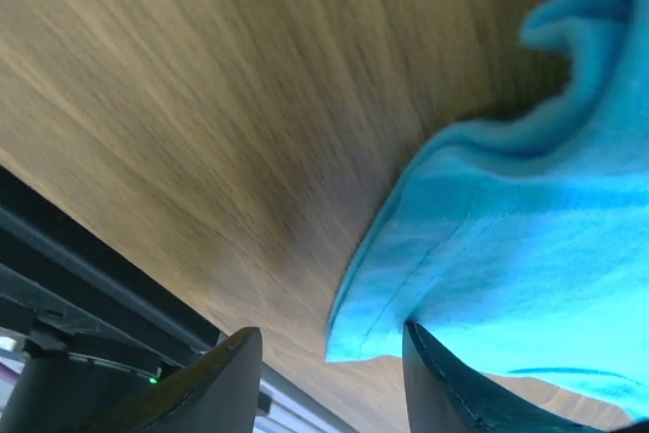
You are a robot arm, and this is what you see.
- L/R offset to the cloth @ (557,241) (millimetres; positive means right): 47
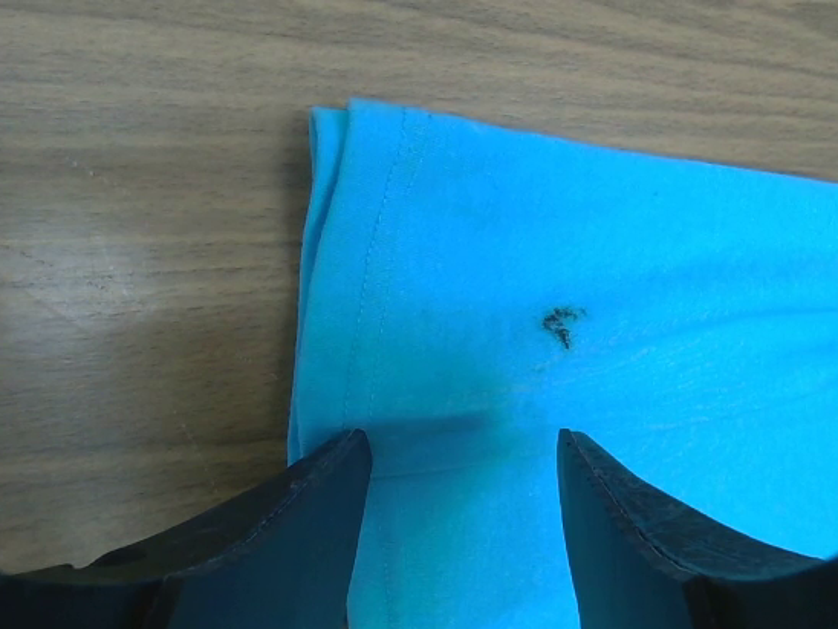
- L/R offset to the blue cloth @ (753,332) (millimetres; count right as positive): 93
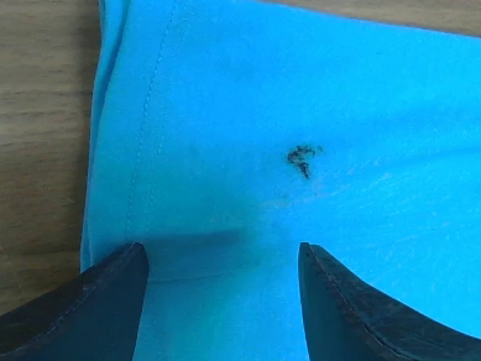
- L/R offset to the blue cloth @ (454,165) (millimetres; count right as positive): 93
